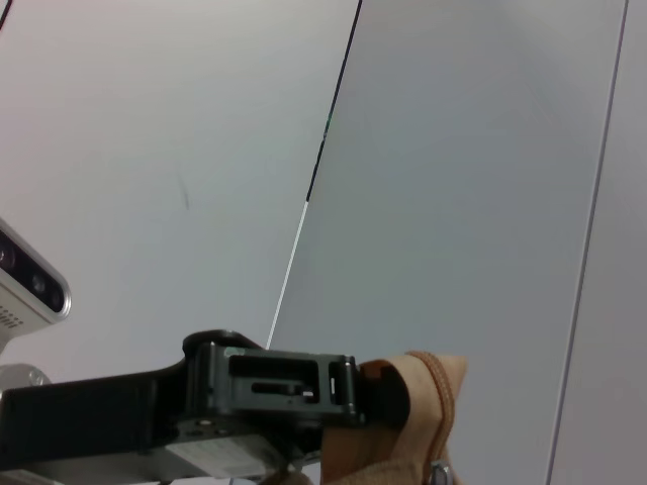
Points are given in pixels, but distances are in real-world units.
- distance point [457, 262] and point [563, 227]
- 4.6 inches
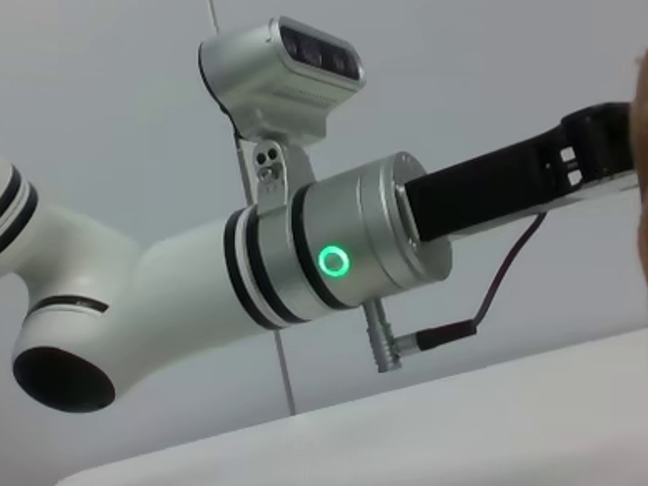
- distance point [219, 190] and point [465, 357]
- 10.3 inches
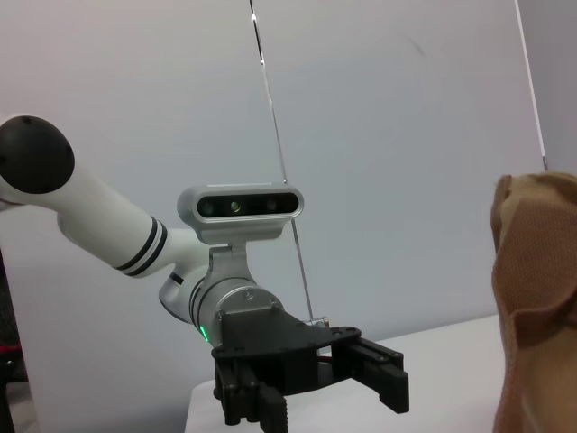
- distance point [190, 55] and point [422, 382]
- 22.7 inches
